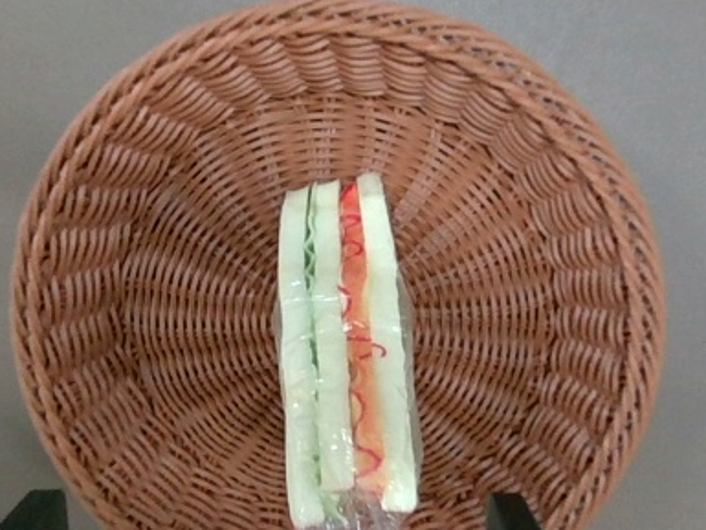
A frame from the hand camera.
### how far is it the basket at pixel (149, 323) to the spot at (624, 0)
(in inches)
11.0 in

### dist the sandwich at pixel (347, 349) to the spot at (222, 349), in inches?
4.2 in

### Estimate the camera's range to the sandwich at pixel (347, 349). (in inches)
10.9 in

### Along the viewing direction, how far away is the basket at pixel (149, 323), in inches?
14.3 in

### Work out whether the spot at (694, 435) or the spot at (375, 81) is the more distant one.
The spot at (694, 435)

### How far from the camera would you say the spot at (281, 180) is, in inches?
13.5 in

